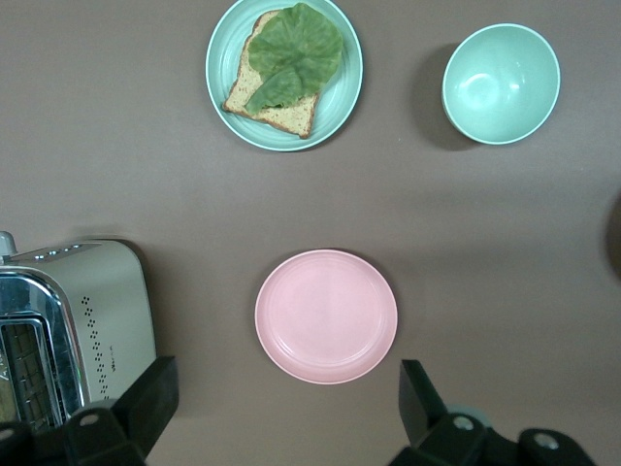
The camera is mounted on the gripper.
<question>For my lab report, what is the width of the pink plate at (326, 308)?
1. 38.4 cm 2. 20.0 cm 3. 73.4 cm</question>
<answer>2</answer>
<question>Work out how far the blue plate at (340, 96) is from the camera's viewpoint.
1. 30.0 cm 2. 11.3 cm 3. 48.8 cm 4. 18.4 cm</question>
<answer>3</answer>
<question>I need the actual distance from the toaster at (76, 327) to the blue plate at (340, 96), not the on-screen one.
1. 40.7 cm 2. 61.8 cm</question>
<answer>1</answer>
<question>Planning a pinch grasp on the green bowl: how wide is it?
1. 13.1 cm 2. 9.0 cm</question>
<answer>1</answer>
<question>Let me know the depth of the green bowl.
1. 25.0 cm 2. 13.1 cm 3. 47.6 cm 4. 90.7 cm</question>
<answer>3</answer>
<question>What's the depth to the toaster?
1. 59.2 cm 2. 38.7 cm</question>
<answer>2</answer>
